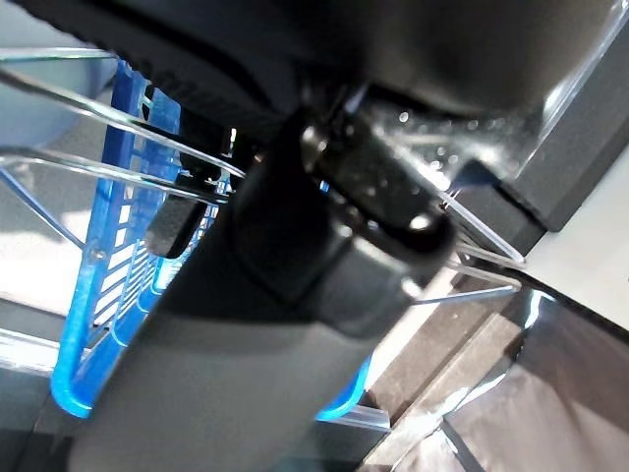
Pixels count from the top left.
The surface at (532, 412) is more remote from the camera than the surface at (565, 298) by 7.0 inches.
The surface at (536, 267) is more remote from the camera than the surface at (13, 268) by 7.7 inches.
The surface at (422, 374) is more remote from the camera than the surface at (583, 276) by 10.1 inches.
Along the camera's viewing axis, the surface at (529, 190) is 23.2 inches out.
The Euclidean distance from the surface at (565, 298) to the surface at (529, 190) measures 10.4 inches.
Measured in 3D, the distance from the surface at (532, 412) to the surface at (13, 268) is 49.1 inches.
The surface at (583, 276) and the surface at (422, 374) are 18.8 inches apart.
